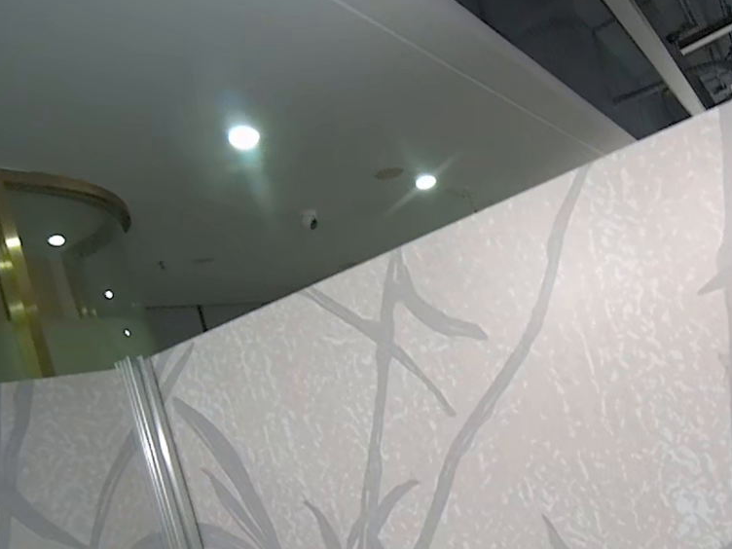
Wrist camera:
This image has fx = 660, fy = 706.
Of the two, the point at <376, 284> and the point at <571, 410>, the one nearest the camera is the point at <571, 410>.
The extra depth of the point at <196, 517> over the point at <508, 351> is 30.6 cm.
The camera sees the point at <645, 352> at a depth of 65.9 cm.
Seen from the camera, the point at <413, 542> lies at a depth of 84.2 cm.
